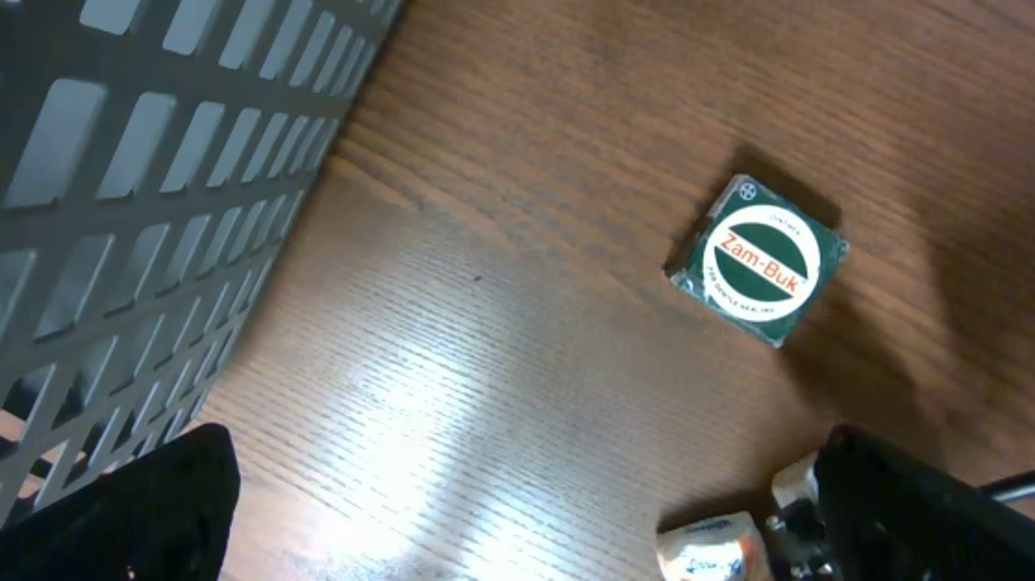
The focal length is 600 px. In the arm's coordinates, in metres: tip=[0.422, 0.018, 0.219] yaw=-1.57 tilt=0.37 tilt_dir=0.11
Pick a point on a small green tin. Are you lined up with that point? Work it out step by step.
Small green tin: at (758, 263)
Where the gripper would land: (535, 274)
Error right in the picture ≈ 0.106 m
Error up in the picture ≈ 0.011 m
Picture right, in the arm's axes = (cos(yaw), sin(yaw)) = (cos(-1.57), sin(-1.57)) = (0.001, -1.000)
Picture up, in the arm's axes = (-sin(yaw), cos(yaw)) = (1.000, 0.001)
Move = error right * picture right + error up * picture up = 0.106 * (0.001, -1.000) + 0.011 * (1.000, 0.001) = (0.011, -0.106) m
Target = tip + move = (0.422, 0.018) + (0.011, -0.106) = (0.433, -0.088) m
Distance to move = sqrt(0.011^2 + (-0.106)^2) = 0.107 m
Lined up (within 0.02 m)? 0.107 >= 0.02, so no
